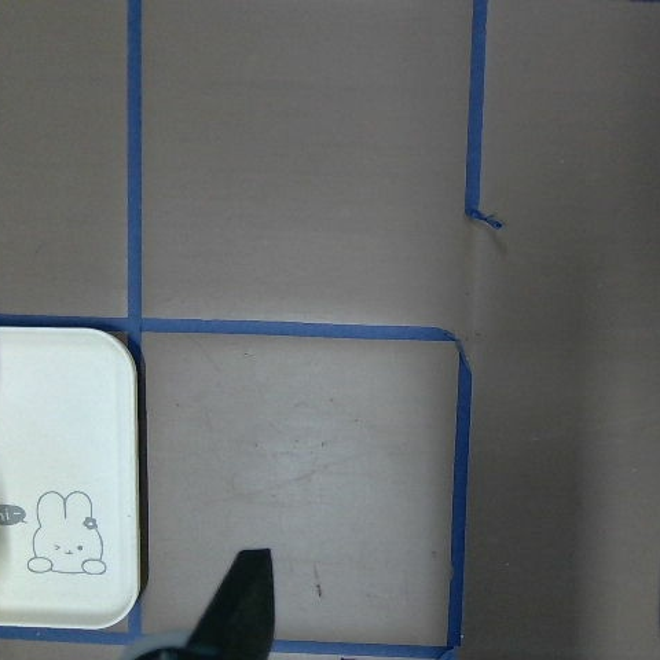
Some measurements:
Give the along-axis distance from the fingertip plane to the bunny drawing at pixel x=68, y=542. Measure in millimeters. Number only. 300
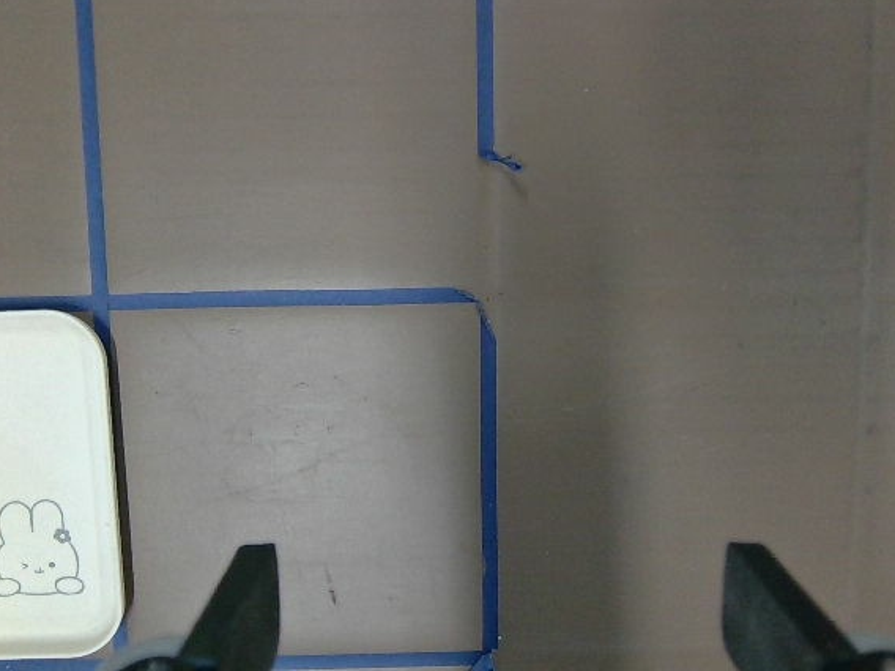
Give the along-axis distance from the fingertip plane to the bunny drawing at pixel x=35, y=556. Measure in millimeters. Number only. 290
